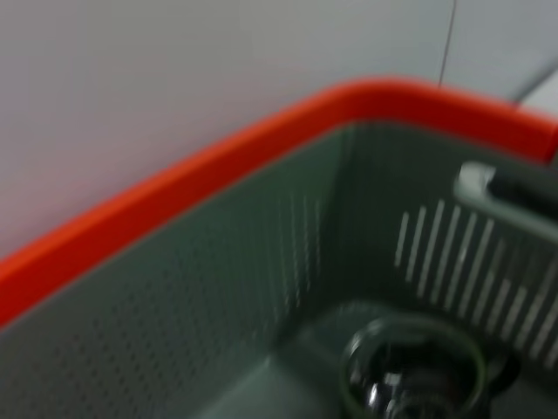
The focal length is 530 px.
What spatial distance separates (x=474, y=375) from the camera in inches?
10.96

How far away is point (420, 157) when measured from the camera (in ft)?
1.043

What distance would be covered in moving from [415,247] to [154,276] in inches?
7.13

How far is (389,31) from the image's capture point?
37.8 cm

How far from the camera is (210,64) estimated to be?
0.887 ft

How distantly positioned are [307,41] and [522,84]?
0.428 m

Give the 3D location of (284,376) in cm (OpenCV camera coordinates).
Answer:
(0.8, 11.5, 37.5)

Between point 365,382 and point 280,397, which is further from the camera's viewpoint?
point 280,397

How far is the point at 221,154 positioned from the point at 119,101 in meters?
0.053

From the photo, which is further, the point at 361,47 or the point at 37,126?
the point at 361,47

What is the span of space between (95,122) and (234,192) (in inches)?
3.04

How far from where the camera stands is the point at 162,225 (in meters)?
0.252

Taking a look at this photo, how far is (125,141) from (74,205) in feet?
0.124

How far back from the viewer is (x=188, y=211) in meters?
0.260

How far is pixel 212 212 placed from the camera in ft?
0.896

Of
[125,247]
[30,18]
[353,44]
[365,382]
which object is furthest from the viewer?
[353,44]

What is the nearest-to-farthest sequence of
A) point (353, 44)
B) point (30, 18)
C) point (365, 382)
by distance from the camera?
point (30, 18) < point (365, 382) < point (353, 44)

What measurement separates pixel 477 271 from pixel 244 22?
208 mm

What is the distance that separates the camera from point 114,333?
26.2 cm

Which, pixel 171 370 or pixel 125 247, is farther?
pixel 171 370

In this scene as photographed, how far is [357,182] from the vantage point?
0.341 meters

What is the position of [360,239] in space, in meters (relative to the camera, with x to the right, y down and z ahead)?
(0.061, 0.019, 0.370)

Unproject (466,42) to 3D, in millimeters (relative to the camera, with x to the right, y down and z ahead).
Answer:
(170, -151, 475)
